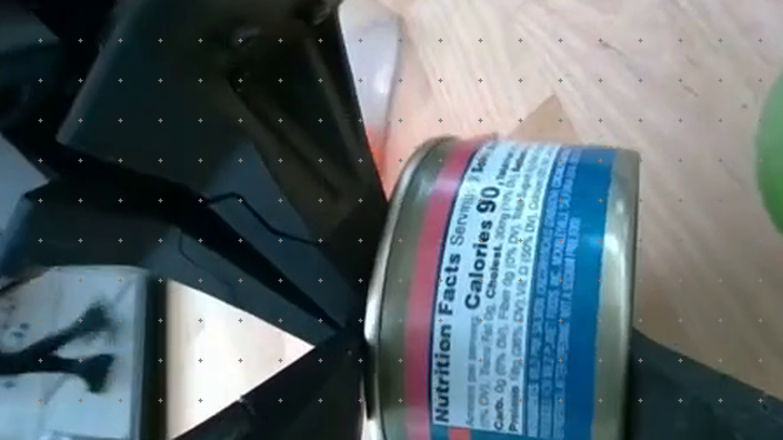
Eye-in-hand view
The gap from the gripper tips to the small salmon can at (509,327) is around 2.1 centimetres.
